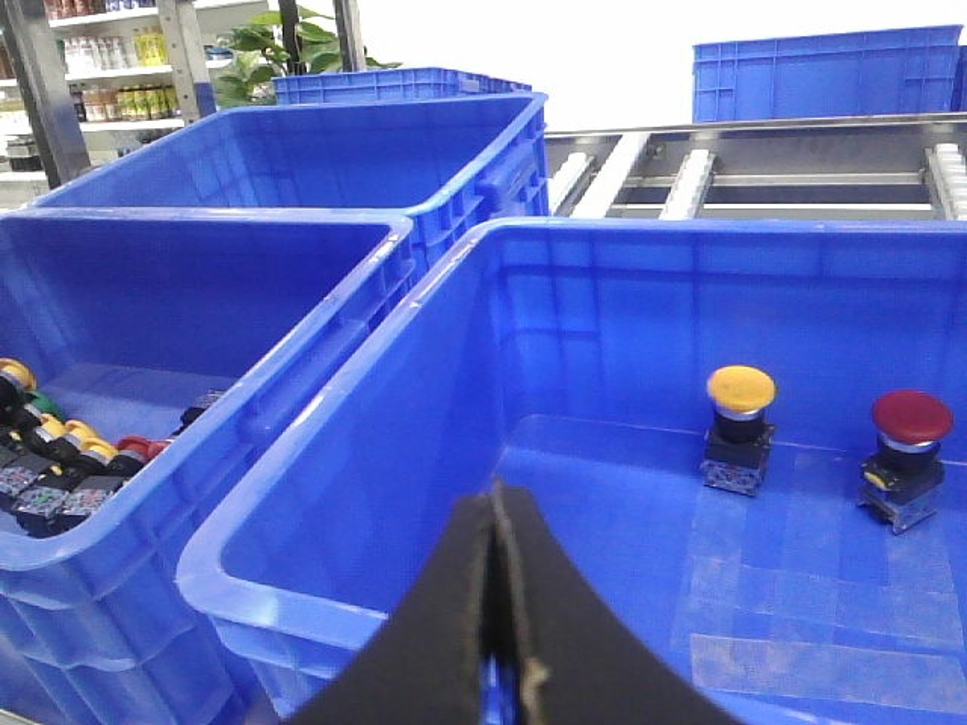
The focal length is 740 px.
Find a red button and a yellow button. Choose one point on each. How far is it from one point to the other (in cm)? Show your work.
Red button: at (911, 416), depth ≈ 38.1 cm
Yellow button: at (741, 388), depth ≈ 41.7 cm
Offset across the image ≈ 7.5 cm
Depth offset = 41.7 - 38.1 = 3.6 cm
Total distance = √(offset across the image² + depth offset²) = √(7.5² + 3.6²) = 8.3 cm
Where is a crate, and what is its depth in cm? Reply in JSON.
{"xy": [881, 71], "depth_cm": 98.5}
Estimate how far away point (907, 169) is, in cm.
85.0
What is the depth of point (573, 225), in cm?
45.1
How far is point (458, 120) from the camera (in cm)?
75.6
